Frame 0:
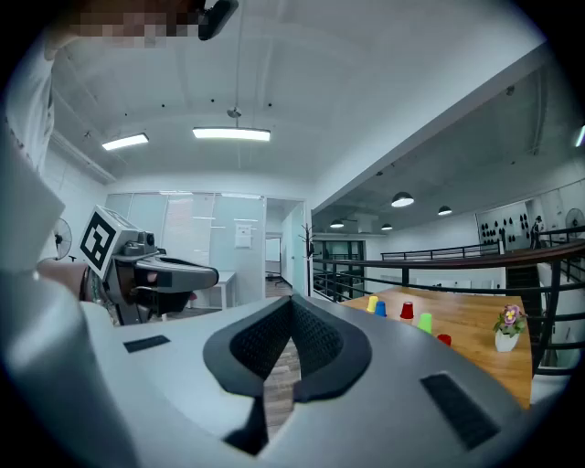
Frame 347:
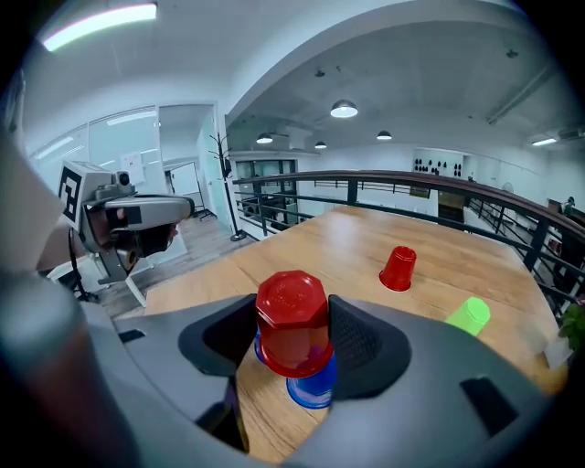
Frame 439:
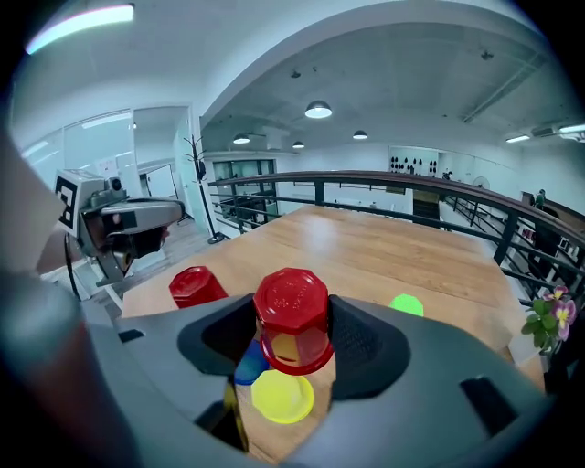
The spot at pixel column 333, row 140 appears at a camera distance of 5.28 metres.
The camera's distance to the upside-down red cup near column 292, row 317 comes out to 0.07 metres.
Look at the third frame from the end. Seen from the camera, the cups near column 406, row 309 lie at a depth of 0.50 metres.
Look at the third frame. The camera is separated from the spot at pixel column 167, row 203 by 0.13 metres.
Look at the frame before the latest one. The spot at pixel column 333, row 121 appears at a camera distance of 4.68 metres.
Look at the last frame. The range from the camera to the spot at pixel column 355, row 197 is 5.72 metres.
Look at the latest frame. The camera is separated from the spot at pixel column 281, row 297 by 0.08 metres.
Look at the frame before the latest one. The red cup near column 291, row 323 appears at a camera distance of 0.07 metres.
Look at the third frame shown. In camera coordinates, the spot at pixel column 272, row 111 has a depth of 3.97 metres.
